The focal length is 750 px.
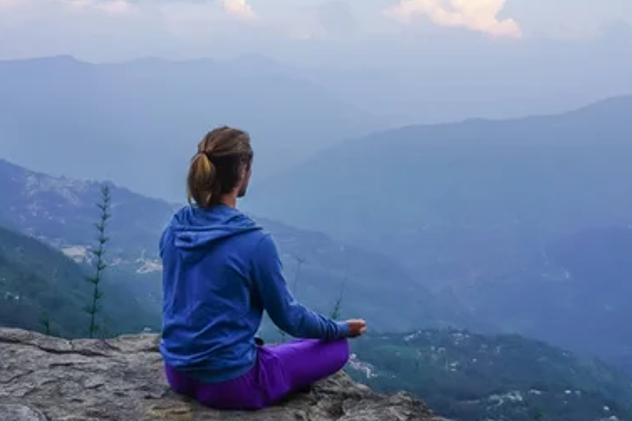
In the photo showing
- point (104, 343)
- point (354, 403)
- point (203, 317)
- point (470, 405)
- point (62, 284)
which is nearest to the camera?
point (203, 317)

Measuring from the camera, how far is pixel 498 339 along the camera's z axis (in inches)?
2924

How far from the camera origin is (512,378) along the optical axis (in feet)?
206

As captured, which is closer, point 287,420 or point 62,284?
point 287,420

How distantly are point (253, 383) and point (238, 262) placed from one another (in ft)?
2.77

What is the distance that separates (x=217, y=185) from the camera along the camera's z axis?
4.25m

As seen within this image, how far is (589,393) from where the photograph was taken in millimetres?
55922

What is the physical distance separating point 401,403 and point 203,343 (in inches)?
60.7

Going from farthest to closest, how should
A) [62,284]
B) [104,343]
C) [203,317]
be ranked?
1. [62,284]
2. [104,343]
3. [203,317]

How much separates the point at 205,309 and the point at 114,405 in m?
1.00

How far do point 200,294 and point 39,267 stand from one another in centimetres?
5703

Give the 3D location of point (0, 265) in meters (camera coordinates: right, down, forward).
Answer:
(-23.03, 4.05, 54.18)

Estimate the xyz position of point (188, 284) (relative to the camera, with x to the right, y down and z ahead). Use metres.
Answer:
(-0.73, 0.42, 4.30)

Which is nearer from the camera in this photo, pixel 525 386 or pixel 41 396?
pixel 41 396

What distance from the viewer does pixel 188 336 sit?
14.3 feet

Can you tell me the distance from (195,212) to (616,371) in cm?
8568

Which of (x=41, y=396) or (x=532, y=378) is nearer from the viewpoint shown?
(x=41, y=396)

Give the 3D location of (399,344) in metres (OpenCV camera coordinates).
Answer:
(6.84, 10.99, 63.11)

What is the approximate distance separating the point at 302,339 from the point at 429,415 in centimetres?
95

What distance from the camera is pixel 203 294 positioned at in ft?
13.9

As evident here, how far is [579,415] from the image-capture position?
157 ft

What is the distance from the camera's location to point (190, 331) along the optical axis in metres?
4.35

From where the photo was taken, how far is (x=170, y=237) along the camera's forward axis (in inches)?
174
